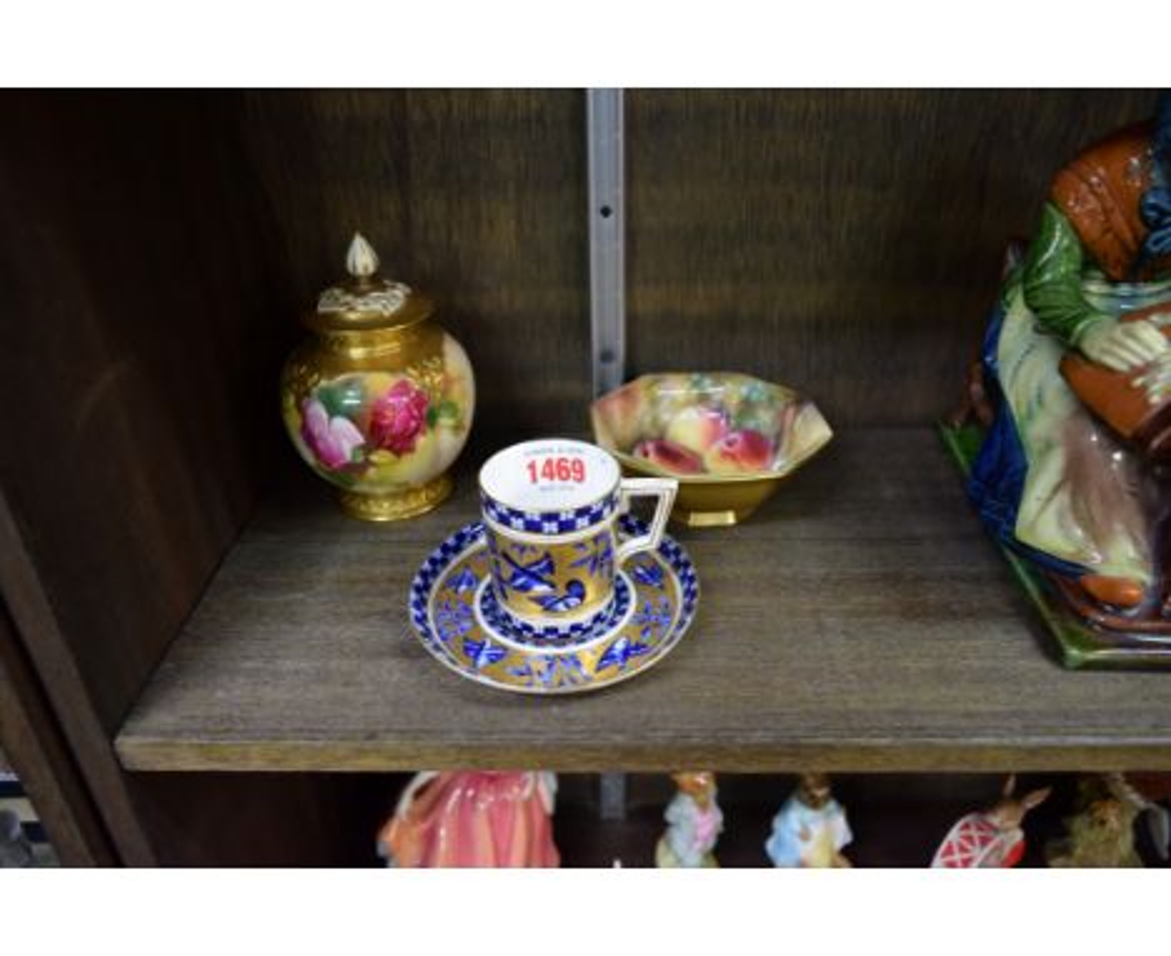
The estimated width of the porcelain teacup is seven centimetres.
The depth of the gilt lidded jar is sixty-one centimetres.
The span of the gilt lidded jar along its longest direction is twelve centimetres.
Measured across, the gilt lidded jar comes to eight centimetres.
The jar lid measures five centimetres across.
